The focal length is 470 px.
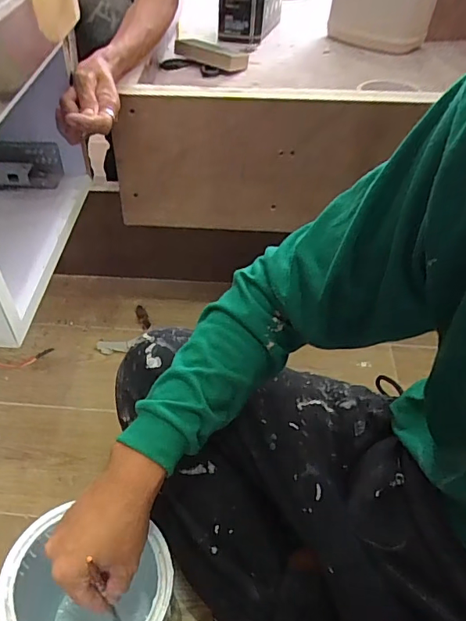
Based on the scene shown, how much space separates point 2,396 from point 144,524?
21.20 inches

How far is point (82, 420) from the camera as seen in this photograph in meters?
0.75

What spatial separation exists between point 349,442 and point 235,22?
78.4 cm

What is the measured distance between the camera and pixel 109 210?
0.93 m

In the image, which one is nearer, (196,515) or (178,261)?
(196,515)

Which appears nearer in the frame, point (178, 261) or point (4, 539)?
point (4, 539)

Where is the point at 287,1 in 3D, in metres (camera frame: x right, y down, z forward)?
(0.102, -0.622, 1.132)

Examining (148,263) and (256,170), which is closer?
(256,170)

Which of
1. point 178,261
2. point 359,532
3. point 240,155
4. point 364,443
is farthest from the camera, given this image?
point 178,261

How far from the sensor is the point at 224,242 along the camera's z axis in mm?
881

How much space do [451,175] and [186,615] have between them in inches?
22.08

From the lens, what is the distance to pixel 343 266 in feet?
1.20

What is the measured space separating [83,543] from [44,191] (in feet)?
1.62

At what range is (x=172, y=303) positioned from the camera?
96.3cm

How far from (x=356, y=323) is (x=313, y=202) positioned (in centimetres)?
40.5

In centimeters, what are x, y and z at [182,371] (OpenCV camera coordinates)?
(-4.6, 5.8, 40.9)

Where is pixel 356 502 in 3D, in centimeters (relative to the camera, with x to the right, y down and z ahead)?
(12.9, 20.6, 47.6)

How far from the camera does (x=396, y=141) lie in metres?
0.72

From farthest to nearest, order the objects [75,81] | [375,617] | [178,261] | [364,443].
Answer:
[178,261] → [75,81] → [364,443] → [375,617]

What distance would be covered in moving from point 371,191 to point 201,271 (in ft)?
2.26

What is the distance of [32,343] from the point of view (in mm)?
874

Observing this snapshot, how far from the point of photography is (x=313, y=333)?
42.9 cm

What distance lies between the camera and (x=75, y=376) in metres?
0.82
